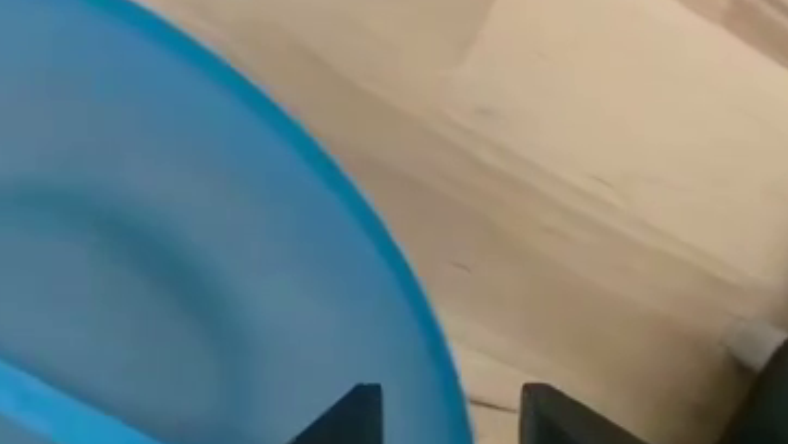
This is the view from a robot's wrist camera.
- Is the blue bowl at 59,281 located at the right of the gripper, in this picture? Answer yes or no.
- No.
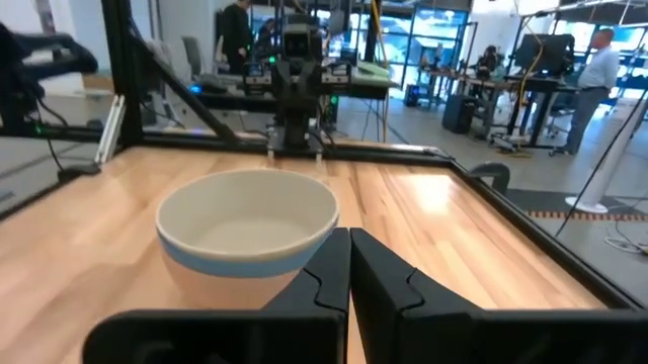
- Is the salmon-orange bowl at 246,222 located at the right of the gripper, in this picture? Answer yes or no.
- No.
